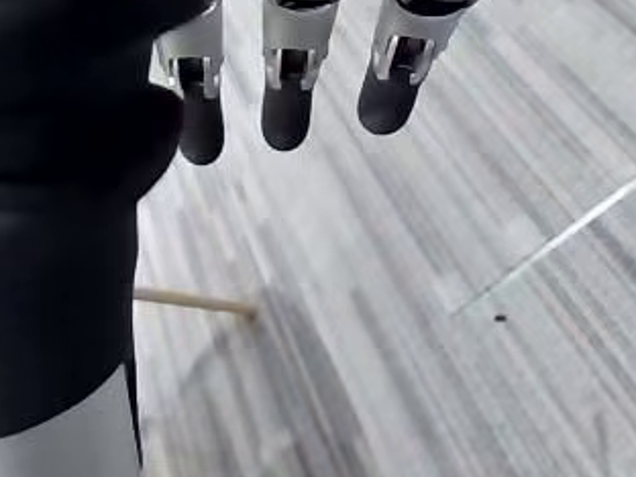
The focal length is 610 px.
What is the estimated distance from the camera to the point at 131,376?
0.07 meters

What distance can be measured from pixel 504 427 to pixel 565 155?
0.30 metres

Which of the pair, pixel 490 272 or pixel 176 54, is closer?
pixel 176 54

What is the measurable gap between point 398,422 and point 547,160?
36.2 centimetres

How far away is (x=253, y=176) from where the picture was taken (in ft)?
3.54

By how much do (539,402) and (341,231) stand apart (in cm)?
35.7

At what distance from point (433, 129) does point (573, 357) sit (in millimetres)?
331

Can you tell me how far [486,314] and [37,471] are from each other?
0.72m

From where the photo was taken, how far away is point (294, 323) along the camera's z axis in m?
0.95

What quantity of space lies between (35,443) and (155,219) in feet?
4.15

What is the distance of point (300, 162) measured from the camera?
1.00m

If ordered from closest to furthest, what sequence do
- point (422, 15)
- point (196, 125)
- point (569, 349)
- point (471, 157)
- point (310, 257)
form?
point (422, 15) < point (196, 125) < point (569, 349) < point (471, 157) < point (310, 257)

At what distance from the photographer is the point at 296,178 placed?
100.2 cm

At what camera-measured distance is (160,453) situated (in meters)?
1.13

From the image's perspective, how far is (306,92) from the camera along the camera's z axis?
0.17 m

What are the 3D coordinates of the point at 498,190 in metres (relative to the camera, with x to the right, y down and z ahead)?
(0.210, -0.057, 0.755)

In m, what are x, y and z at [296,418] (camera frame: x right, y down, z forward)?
(-0.035, 0.263, 0.918)

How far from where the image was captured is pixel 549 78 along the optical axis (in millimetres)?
734

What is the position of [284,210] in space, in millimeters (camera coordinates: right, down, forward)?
(-58, -44, 1010)

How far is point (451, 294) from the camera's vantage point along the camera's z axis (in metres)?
0.78

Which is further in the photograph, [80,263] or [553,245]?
[553,245]

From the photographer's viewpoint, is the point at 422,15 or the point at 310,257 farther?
the point at 310,257

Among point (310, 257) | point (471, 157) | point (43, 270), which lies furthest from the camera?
point (310, 257)
